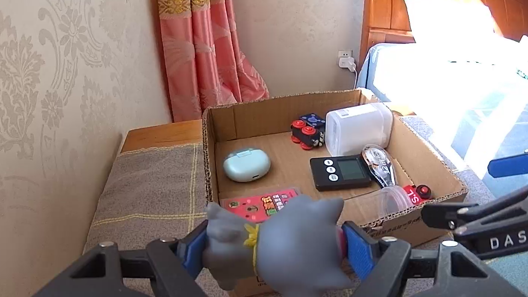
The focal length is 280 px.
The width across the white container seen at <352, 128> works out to 5.8 centimetres.
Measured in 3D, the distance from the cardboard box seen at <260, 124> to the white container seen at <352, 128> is 14.1 centimetres.
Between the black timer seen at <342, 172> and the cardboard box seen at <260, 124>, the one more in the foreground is the black timer.
